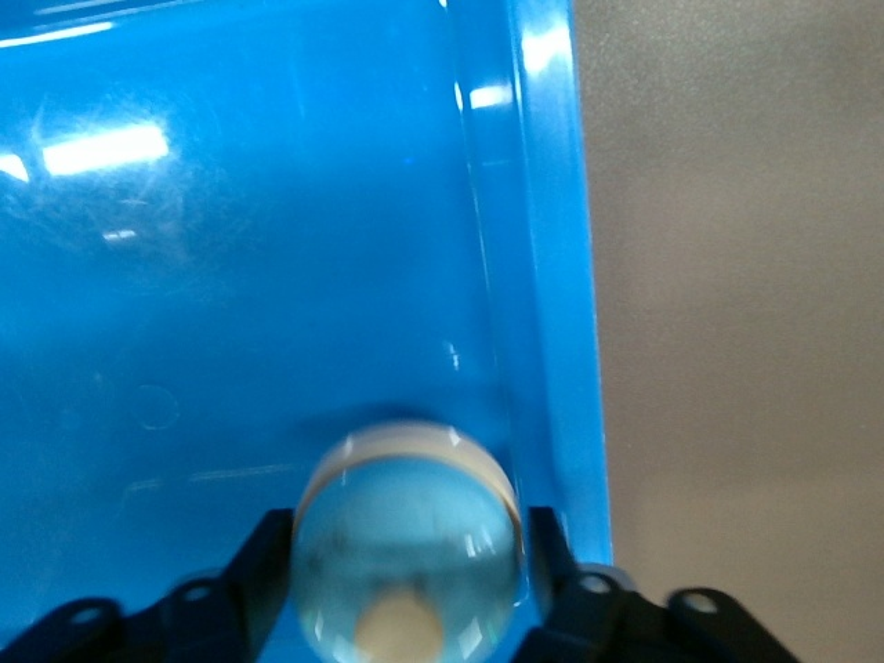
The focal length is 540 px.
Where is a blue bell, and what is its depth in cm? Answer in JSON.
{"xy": [408, 560], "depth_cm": 12.3}
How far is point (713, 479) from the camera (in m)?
0.188
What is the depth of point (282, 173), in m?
0.145
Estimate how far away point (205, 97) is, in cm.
13.9
